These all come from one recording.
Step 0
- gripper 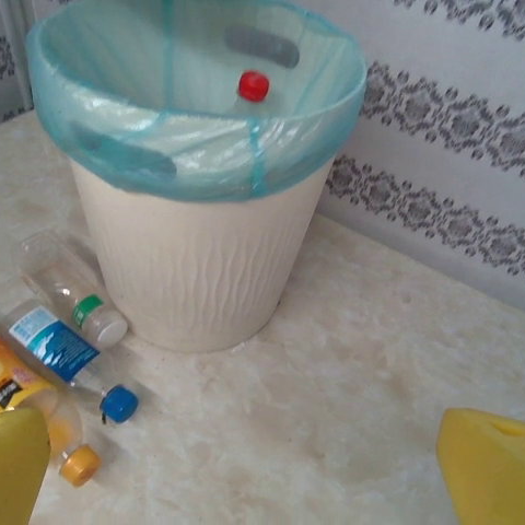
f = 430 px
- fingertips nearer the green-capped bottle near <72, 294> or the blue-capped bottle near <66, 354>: blue-capped bottle
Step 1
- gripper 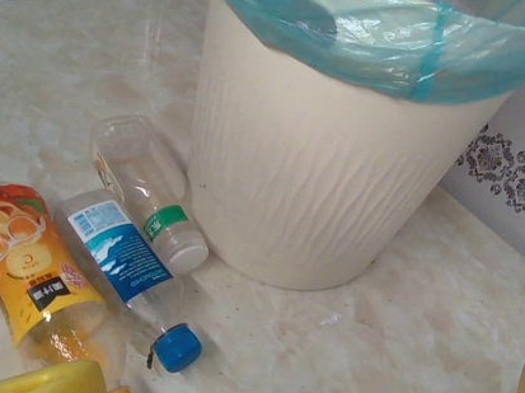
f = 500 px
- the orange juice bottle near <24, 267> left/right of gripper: left
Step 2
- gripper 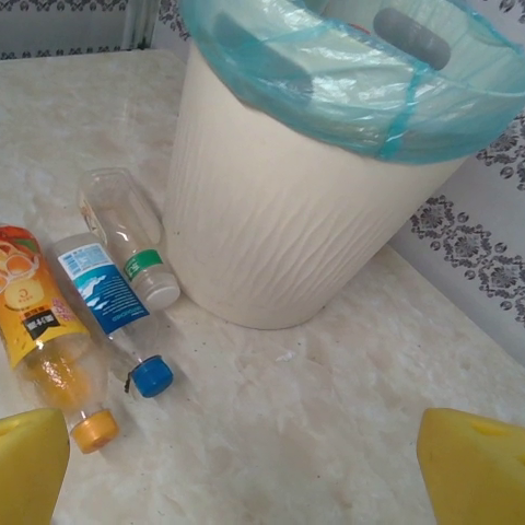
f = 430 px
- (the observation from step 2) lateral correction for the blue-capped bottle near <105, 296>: left
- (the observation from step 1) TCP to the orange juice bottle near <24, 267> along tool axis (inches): 8.6
